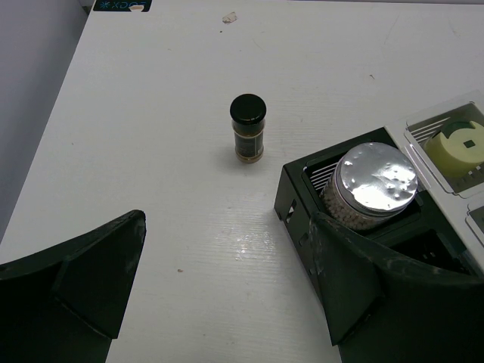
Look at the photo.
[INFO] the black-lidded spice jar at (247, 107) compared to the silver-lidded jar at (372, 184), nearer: The silver-lidded jar.
